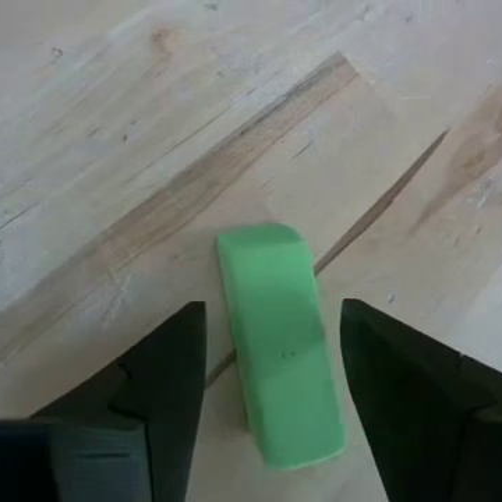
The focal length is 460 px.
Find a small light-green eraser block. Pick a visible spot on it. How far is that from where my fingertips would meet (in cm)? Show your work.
Where the fingertips would meet: at (282, 324), depth ≈ 10.9 cm
Small light-green eraser block: at (280, 347), depth ≈ 10.0 cm
Ahead = object depth - fingertip depth = 10.0 - 10.9 = -0.9 cm
Right of the fingertips ≈ -0.1 cm
Down from the fingertips ≈ 0.4 cm
Distance = √(ahead² + right² + down²) = √((-0.9)² + (-0.1)² + 0.4²) = 1.0 cm
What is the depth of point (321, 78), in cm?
14.0
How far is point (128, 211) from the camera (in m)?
0.110
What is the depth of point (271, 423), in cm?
9.6
